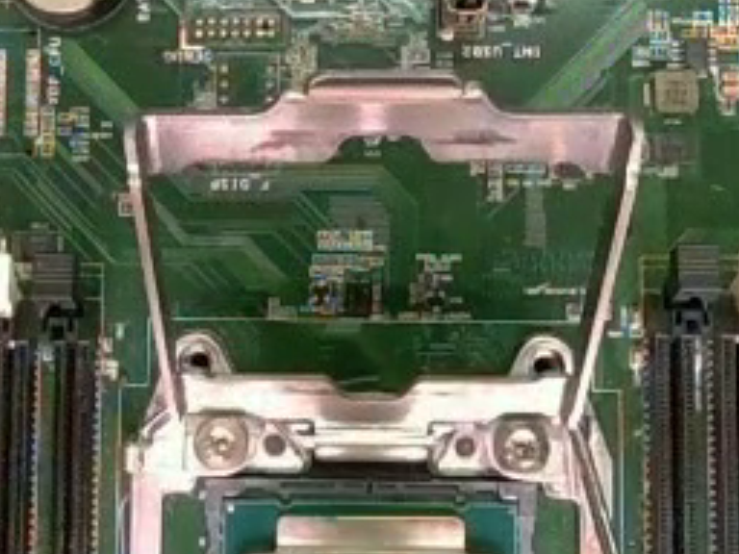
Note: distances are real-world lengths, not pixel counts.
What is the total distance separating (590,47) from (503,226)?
3.3 centimetres

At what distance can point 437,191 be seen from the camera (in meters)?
0.187

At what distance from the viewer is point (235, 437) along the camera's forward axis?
6.96 inches

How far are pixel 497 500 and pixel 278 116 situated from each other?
0.077 meters

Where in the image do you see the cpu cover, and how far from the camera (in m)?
(376, 105), 0.130 m

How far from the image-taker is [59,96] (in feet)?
0.610

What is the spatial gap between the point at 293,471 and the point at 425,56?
70mm

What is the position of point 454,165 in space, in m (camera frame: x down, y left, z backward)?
(-0.018, -0.014, -0.187)

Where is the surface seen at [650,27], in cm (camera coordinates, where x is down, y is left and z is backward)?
(-4.1, -4.6, -18.8)

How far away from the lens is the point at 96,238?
185 mm

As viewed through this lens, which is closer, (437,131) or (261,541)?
(437,131)

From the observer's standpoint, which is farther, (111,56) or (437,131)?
(111,56)

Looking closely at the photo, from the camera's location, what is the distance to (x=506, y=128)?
0.135m

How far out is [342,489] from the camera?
0.180m

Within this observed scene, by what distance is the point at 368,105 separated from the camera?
0.427ft

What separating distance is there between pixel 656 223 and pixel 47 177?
0.100 metres

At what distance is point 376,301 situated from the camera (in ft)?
0.610
